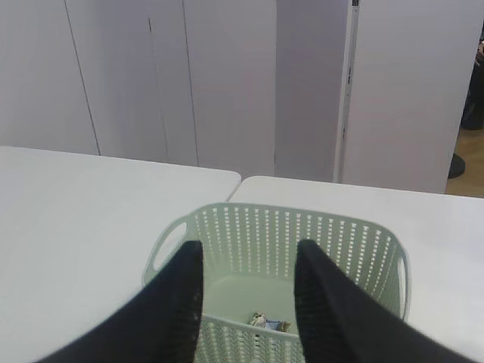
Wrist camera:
The approach depth from the fingertips to the basket at pixel (x=287, y=227) is about 25.0 cm.
With the gripper as reference, the basket at pixel (x=287, y=227) sits to the right.
